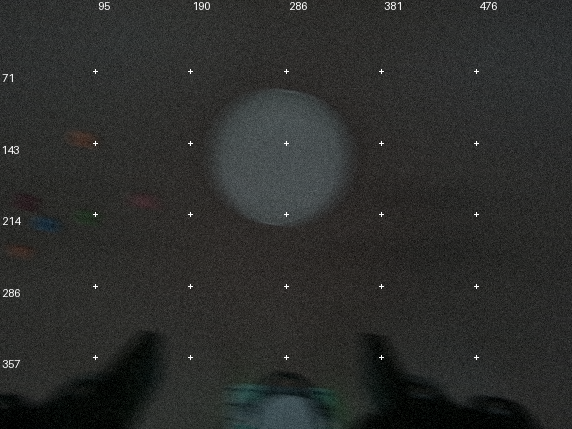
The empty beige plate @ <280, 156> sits 38.8 cm from the gripper's fingertips.
